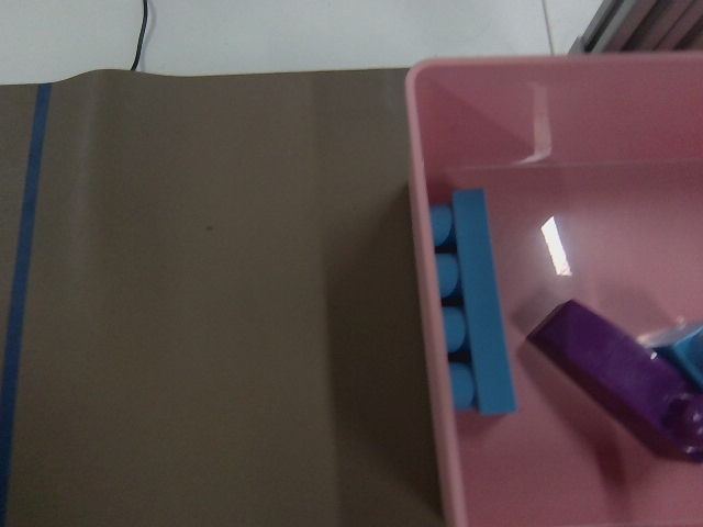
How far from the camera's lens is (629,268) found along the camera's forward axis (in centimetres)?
31.2

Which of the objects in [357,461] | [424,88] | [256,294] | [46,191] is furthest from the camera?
[46,191]

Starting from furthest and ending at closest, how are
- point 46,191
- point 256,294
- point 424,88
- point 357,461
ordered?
point 46,191, point 256,294, point 357,461, point 424,88

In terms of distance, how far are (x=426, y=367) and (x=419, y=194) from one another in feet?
0.396

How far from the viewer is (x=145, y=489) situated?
0.950 ft

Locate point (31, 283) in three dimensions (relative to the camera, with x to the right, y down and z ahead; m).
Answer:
(-0.204, 0.011, 0.323)

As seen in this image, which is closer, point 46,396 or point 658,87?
point 658,87

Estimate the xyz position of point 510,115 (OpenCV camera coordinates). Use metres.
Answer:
(0.087, -0.083, 0.281)

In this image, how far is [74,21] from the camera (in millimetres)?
510

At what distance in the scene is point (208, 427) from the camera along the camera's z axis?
0.297 meters

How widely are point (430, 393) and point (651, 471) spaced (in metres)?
0.128

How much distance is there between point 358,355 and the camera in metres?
0.306

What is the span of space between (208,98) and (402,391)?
0.777 ft

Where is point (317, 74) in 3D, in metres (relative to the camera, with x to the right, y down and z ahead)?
(-0.024, -0.135, 0.358)

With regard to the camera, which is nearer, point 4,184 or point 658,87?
point 658,87

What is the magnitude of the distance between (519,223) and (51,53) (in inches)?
18.73

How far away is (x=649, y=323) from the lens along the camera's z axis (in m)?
0.303

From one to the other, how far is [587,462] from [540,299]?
0.094m

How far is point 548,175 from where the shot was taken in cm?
33.1

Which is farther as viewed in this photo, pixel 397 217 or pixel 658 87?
pixel 397 217

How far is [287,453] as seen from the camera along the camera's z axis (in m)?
0.292

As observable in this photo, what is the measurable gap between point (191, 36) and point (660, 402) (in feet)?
1.616

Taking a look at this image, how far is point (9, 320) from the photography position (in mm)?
318
